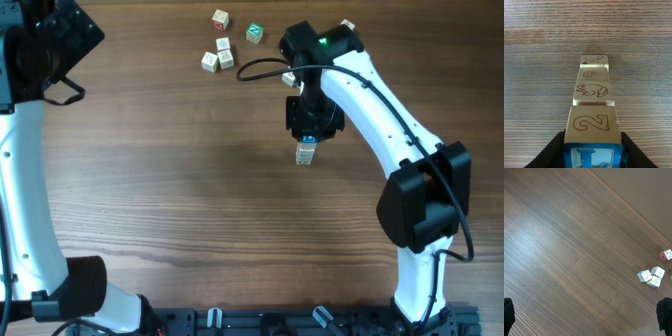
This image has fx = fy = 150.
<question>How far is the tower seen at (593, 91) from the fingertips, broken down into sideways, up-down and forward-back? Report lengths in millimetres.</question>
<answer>1mm to the right, then 19mm up, then 28mm forward</answer>
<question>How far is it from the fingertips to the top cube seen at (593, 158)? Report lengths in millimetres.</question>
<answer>16mm</answer>
